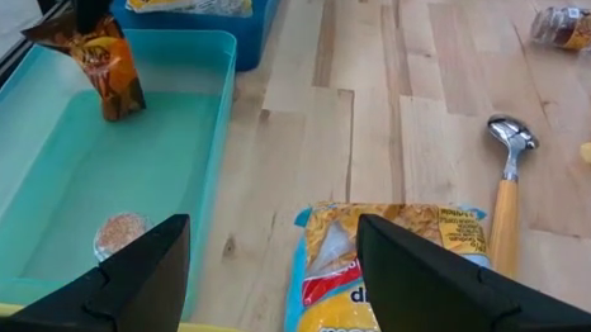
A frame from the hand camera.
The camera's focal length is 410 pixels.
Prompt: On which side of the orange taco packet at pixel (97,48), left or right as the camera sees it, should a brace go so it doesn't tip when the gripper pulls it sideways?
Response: right

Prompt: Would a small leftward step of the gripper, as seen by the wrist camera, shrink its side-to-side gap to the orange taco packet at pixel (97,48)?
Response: yes

